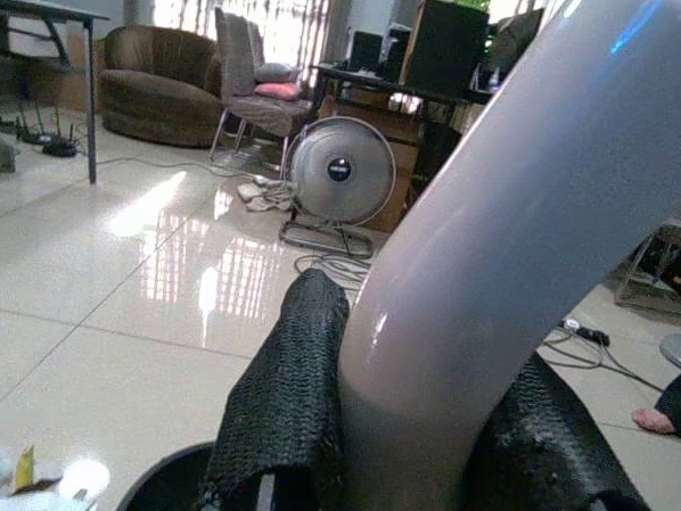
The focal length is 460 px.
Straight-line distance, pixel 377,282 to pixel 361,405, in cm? That's roughly 1.6 centimetres.
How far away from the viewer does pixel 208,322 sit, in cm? Estimated at 115.7 centimetres.
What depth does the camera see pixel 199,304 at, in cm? 122.3 centimetres or so.
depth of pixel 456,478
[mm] It's roughly 63 millimetres from the lens.
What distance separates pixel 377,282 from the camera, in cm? 6.2 centimetres from the camera.
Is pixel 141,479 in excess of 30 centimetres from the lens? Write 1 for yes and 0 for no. 1
